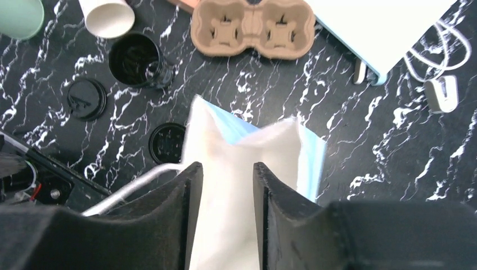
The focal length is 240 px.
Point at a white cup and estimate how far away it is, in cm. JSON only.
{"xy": [108, 14], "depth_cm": 44.2}
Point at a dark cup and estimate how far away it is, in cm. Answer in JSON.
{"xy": [141, 68], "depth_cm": 47.1}
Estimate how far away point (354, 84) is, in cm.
46.5
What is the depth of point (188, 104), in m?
0.489
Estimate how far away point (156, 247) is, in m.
0.077
